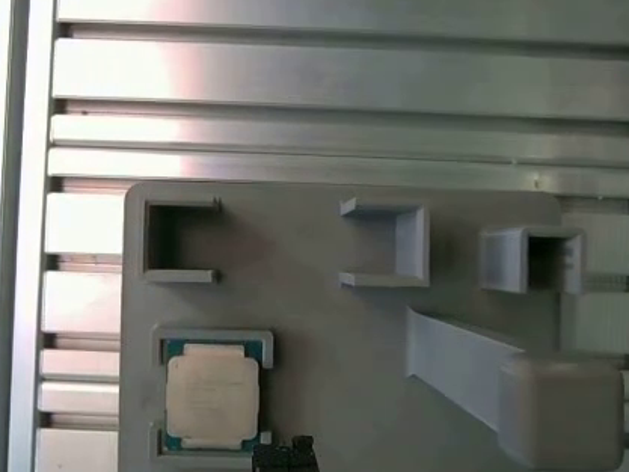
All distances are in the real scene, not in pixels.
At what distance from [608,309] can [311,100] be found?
185mm

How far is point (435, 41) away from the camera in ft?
1.034

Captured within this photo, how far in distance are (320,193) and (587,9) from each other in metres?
0.169

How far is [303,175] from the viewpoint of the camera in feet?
1.006

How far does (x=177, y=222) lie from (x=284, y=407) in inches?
4.16

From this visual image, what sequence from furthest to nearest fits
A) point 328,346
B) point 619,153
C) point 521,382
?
point 619,153 > point 328,346 > point 521,382

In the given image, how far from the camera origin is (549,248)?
0.946ft

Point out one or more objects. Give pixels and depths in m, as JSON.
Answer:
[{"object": "cpu", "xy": [211, 397], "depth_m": 0.277}]

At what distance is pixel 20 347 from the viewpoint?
29.0cm

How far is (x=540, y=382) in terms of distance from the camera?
0.164 metres

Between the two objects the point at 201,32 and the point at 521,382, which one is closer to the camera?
the point at 521,382

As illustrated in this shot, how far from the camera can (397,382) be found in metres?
0.302

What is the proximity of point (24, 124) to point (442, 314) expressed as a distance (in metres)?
0.233

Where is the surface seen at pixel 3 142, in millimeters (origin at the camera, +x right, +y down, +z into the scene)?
(-158, -48, 290)

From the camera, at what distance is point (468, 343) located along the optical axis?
0.224 meters

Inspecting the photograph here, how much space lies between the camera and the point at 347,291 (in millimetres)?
300

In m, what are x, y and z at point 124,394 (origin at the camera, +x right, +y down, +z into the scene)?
(-0.094, 0.078, 0.287)

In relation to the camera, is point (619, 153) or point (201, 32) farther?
point (619, 153)
